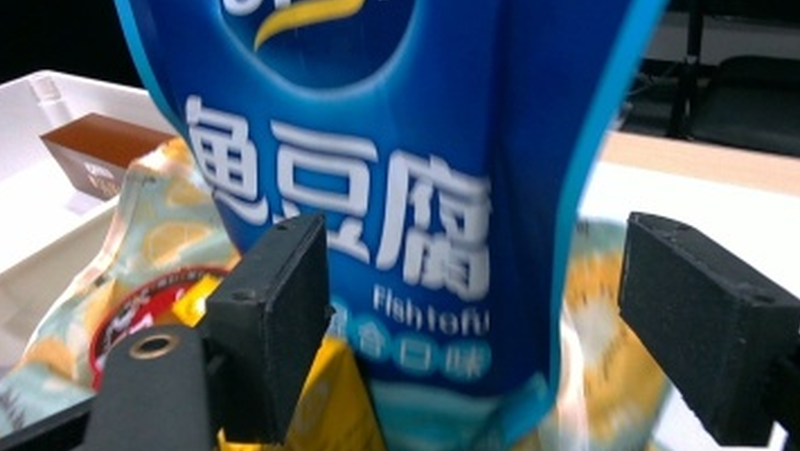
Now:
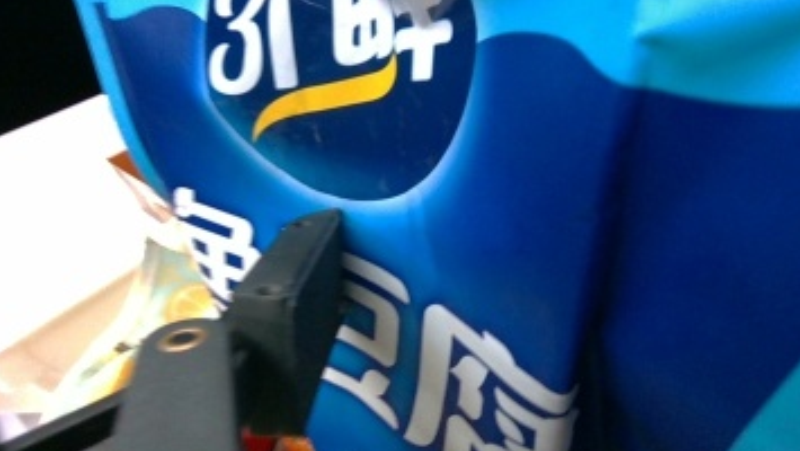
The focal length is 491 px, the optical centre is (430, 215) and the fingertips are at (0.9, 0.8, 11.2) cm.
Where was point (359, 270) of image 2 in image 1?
[337, 150]
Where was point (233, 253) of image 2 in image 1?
[233, 150]
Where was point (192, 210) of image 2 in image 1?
[199, 117]
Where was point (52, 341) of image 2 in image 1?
[29, 282]
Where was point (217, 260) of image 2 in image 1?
[220, 158]
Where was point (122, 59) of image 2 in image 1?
out of view
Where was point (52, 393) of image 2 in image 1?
[27, 335]
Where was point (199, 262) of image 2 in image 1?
[205, 161]
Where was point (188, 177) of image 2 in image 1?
[196, 86]
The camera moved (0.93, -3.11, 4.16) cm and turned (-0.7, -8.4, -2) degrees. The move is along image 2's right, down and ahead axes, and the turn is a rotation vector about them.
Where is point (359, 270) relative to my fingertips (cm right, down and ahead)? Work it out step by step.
Same point in image 1: (337, 150)
Lens distortion: small
Without the rotation = (337, 150) rotated by (0.7, 8.4, 2) degrees = (412, 143)
Shift in y = 143 - 270 = -127 px
Pixels from centre = 143 - 215 = -72 px
Depth = (focal length * move down - pixels from centre * move ahead) / shift = (491 * (-3.11) - (-72) * 4.16) / (-127) = (-1527.01 - (-299.52)) / (-127) = -1227.49 / (-127) = 9.7 cm
Right of the camera = (x - centre x) * depth / focal length = (359 - 430) * 9.7 / 491 = -1.4 cm
Down from the camera = (y - centre y) * depth / focal length = (270 - 215) * 9.7 / 491 = 1.1 cm
From the fingertips = (right, down, depth) - fingertips = (-1.4, 1.1, 9.7) - (0.9, 0.8, 11.2) = (-2.3, 0.3, -1.5) cm
Between the fingers? maybe
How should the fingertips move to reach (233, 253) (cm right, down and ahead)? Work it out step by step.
Same point in image 1: (233, 150)
Lens distortion: small
Without the rotation = (233, 150) rotated by (0.7, 8.4, 2) degrees = (315, 142)
Shift in y = 142 - 253 = -111 px
Pixels from centre = 142 - 215 = -73 px
Depth = (focal length * move down - pixels from centre * move ahead) / shift = (491 * (-3.11) - (-73) * 4.16) / (-111) = (-1527.01 - (-303.68)) / (-111) = -1223.33 / (-111) = 11.0 cm
Right of the camera = (x - centre x) * depth / focal length = (233 - 430) * 11.0 / 491 = -4.4 cm
Down from the camera = (y - centre y) * depth / focal length = (253 - 215) * 11.0 / 491 = 0.9 cm
From the fingertips = (right, down, depth) - fingertips = (-4.4, 0.9, 11.0) - (0.9, 0.8, 11.2) = (-5.3, 0.1, -0.2) cm
Between the fingers? no
